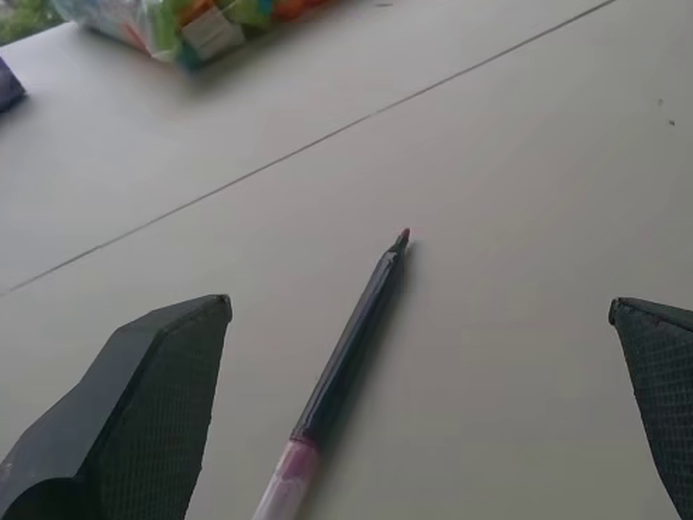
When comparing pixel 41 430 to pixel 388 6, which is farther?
pixel 388 6

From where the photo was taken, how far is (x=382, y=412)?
19.3 cm

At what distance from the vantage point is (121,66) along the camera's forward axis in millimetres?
481

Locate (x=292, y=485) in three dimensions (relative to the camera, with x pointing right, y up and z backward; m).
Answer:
(-0.018, -0.074, -0.181)

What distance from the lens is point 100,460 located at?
5.9 centimetres

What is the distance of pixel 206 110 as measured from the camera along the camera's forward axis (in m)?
0.385

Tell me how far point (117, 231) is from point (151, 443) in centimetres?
27.2

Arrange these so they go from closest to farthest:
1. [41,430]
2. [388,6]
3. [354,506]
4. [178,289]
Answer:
[41,430]
[354,506]
[178,289]
[388,6]

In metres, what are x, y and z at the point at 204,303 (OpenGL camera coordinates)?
(-0.023, -0.007, -0.093)

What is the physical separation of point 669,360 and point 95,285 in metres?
0.274

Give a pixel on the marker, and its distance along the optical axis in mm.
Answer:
(350,355), 205 mm

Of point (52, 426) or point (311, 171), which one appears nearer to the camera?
point (52, 426)

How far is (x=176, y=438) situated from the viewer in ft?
0.250

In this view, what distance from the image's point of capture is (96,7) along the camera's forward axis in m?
0.479

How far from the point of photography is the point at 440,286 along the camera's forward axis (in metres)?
0.227

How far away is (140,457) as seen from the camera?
6.6 centimetres

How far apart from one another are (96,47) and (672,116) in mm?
496
